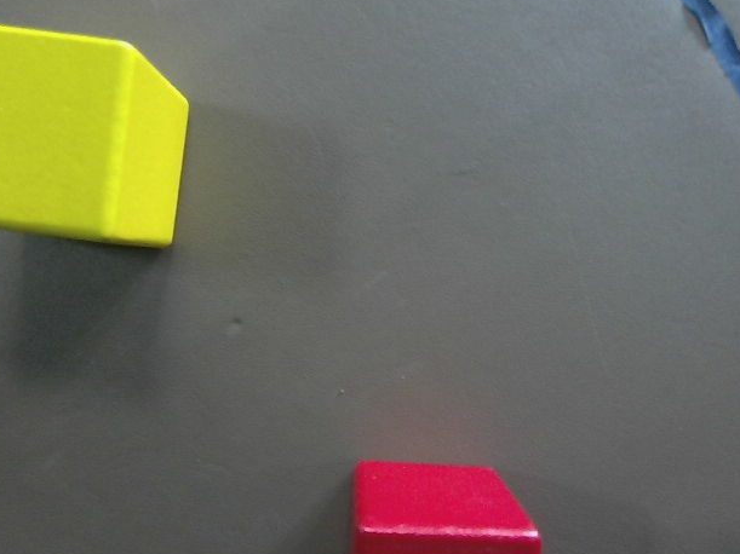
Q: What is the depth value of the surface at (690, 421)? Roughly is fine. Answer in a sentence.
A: The surface at (690, 421) appears at a camera distance of 20 centimeters.
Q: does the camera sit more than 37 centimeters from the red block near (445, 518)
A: No
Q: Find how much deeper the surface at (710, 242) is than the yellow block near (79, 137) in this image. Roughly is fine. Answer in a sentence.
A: Relative to the yellow block near (79, 137), the surface at (710, 242) is further back by 6 centimeters.
